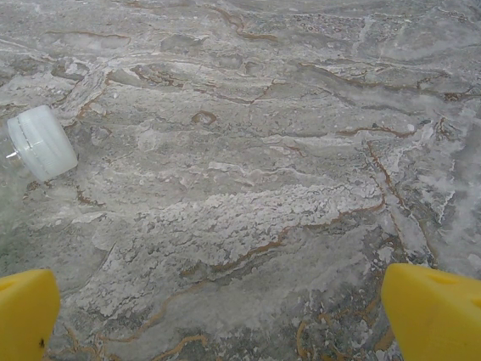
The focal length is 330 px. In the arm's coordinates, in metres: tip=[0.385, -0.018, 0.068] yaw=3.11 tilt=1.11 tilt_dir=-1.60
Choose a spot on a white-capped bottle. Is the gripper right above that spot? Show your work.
White-capped bottle: at (41, 143)
Going straight down, the gripper lands at: (220, 324)
Gap right in the image ≈ -0.075 m
Gap up in the image ≈ 0.063 m
Image right, in the arm's axes = (cos(yaw), sin(yaw)) = (cos(3.11), sin(3.11)) = (-1.000, 0.032)
Image up, in the arm's axes = (-sin(yaw), cos(yaw)) = (-0.032, -1.000)
Move = gap right × image right + gap up × image up = -0.075 × (-1.000, 0.032) + 0.063 × (-0.032, -1.000) = (0.073, -0.065) m
Goal = tip + move = (0.385, -0.018) + (0.073, -0.065) = (0.458, -0.083) m
Length of the move = √(0.073² + (-0.065)²) = 0.098 m
Lined up (within 0.02 m)? 0.098 ≥ 0.02, so no
